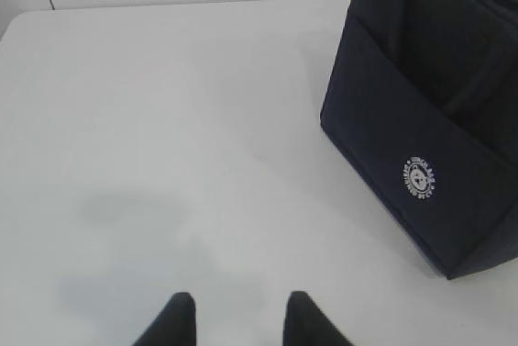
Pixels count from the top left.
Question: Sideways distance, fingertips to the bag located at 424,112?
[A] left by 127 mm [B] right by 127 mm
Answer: B

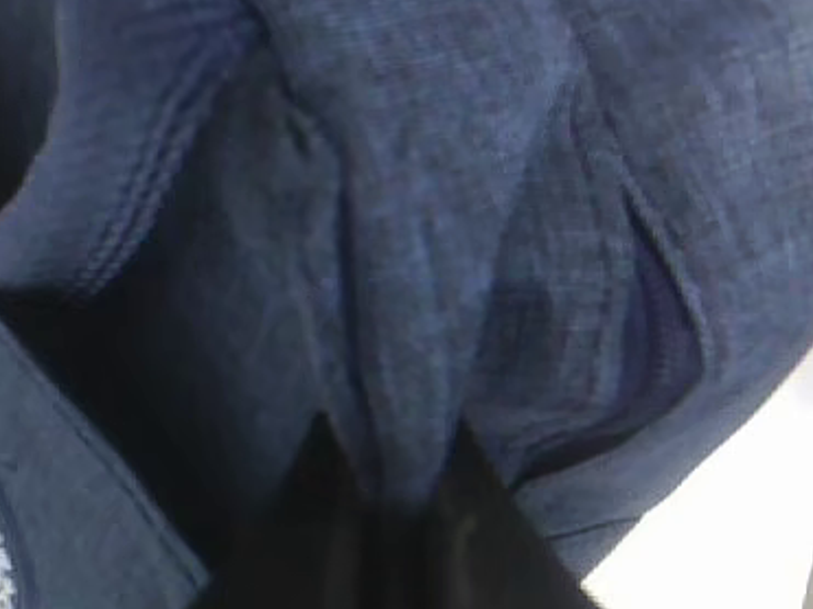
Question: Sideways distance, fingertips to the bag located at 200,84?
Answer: left by 18 mm

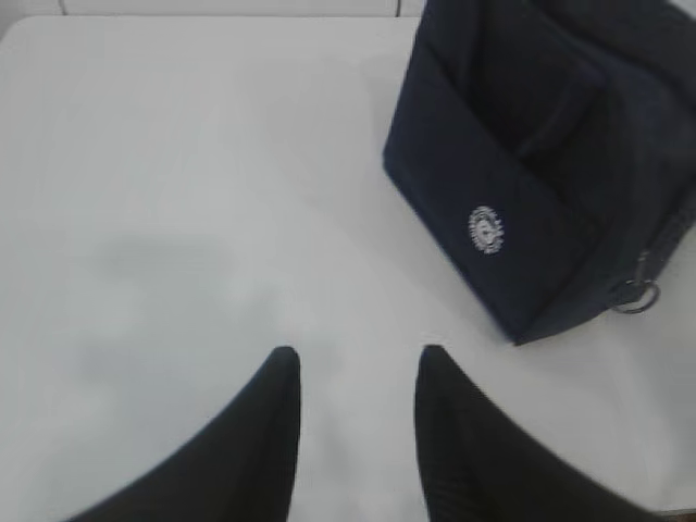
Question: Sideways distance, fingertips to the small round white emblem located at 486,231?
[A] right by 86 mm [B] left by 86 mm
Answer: A

